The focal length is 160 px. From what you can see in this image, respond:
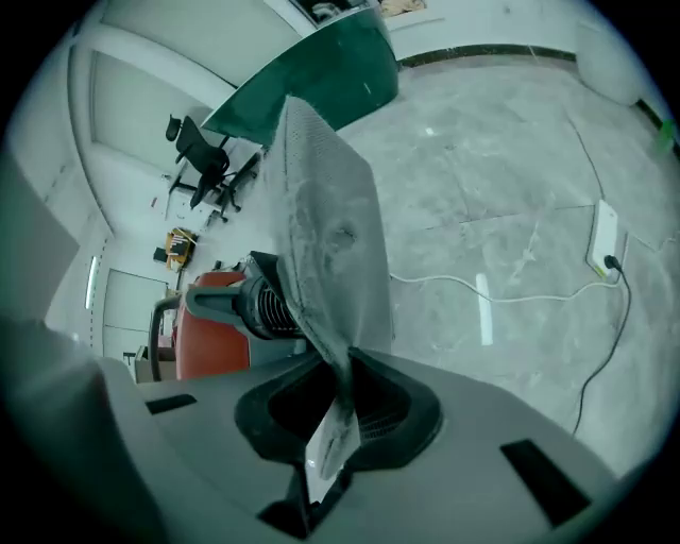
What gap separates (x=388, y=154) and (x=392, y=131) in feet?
0.546

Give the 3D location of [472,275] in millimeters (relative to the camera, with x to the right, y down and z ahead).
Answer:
(323, 6, 329)

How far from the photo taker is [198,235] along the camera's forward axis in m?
2.917

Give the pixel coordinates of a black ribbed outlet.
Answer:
(265, 299)

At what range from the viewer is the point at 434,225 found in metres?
0.410

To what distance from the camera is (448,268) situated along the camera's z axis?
0.366 meters

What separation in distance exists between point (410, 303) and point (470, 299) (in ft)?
0.488

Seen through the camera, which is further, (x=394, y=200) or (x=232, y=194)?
(x=232, y=194)

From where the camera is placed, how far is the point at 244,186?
60.51 inches

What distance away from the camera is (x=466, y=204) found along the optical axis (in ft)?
1.195

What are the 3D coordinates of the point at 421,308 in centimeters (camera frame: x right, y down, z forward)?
(20.9, 9.1, 38.2)

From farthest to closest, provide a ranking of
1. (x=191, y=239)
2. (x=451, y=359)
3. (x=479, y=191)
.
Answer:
(x=191, y=239), (x=479, y=191), (x=451, y=359)

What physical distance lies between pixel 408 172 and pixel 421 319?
1.597ft

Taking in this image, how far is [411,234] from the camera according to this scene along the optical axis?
1.453 feet

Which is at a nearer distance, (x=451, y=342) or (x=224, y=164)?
(x=451, y=342)

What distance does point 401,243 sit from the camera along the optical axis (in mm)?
455

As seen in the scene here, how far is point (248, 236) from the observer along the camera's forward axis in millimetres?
1102

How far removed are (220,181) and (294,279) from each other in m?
1.997
